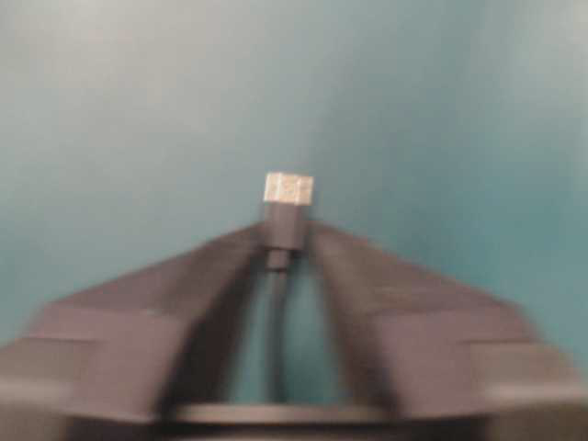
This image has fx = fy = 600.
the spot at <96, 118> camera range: 20.0 cm
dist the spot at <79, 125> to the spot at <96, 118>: 0.6 cm
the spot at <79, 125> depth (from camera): 19.9 cm
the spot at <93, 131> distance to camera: 19.8 cm
